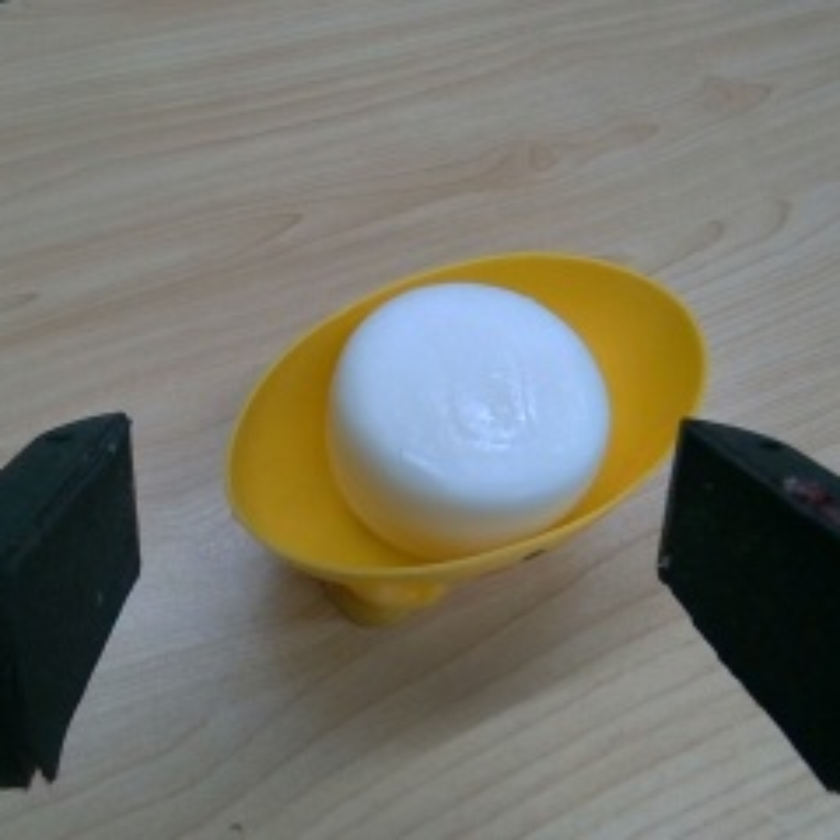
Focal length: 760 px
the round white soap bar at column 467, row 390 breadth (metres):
0.062
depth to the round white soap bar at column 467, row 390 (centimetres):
16.9
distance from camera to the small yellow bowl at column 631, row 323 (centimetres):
20.4
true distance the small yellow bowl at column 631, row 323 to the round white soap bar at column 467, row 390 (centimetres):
6.5
